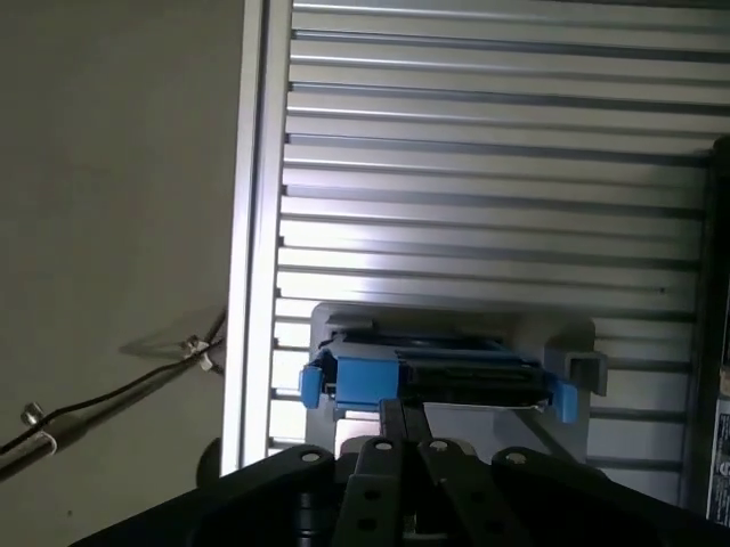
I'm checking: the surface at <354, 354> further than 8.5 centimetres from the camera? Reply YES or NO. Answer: YES
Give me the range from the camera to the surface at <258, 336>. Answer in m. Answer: 0.357
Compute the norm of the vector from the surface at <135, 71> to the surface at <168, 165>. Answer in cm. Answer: 26.5
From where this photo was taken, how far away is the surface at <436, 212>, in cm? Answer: 35.5
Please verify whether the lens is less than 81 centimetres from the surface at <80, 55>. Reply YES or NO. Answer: NO
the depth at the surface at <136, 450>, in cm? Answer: 116.1
